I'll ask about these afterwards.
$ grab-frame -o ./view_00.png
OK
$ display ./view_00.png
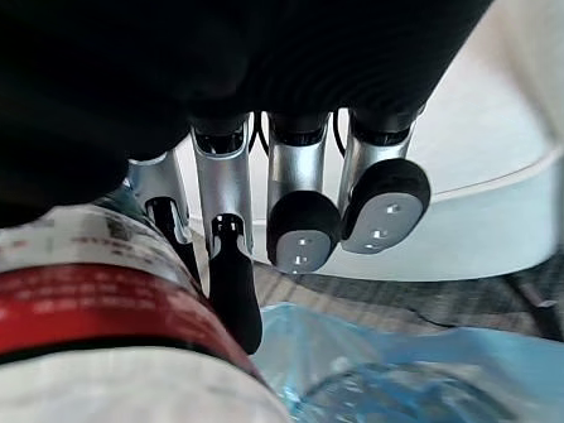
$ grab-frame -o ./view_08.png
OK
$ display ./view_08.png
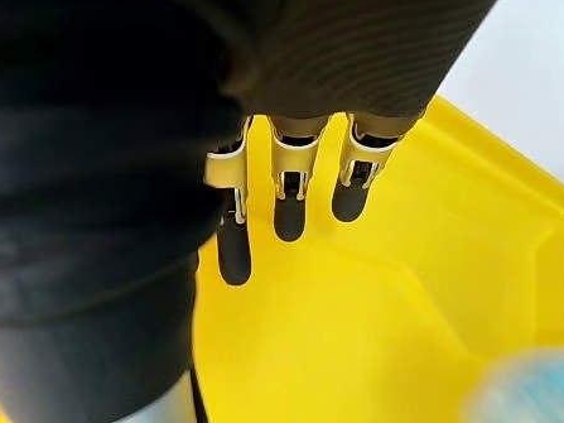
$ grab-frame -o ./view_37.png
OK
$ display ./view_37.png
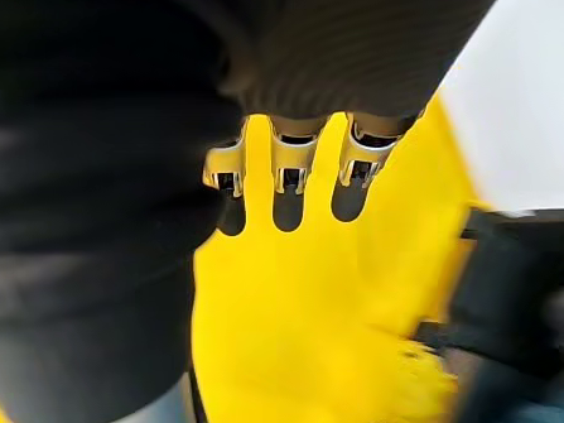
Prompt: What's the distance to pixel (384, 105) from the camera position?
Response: Roughly 8.9 cm

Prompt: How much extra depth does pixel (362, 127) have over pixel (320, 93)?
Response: Roughly 4.4 cm

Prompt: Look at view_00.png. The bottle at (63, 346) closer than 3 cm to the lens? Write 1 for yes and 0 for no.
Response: 0

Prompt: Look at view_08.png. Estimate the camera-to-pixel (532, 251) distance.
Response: Roughly 26.9 cm

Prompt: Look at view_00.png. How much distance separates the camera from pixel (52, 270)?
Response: Roughly 7.3 cm

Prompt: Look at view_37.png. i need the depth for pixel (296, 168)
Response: Roughly 15.5 cm

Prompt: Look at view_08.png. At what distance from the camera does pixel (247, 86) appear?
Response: Roughly 6.7 cm

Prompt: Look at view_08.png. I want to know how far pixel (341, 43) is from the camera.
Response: Roughly 6.5 cm

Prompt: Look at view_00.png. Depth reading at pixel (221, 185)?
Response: Roughly 11.8 cm

